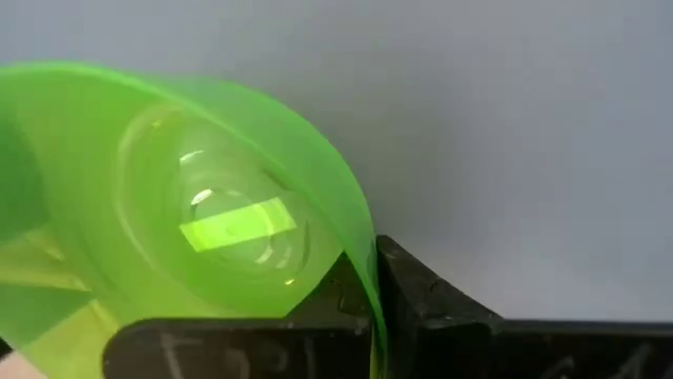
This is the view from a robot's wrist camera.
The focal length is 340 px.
Depth to the spot at (x=613, y=232), please. (Unit: centimetres) The spot at (x=613, y=232) lies at roughly 11.4 cm from the camera.
Let me know the depth of the spot at (x=376, y=175). (Unit: centimetres) The spot at (x=376, y=175) appears at a camera distance of 12.9 cm.
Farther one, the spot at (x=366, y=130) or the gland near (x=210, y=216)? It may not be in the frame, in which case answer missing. missing
Find the thin green wall. Give the pixel, then the depth in centimetres. It may not be in the frame, in which case answer missing. (x=363, y=253), 9.0 cm
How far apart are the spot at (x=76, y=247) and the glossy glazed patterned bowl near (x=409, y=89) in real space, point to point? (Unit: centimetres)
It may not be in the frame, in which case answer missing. missing
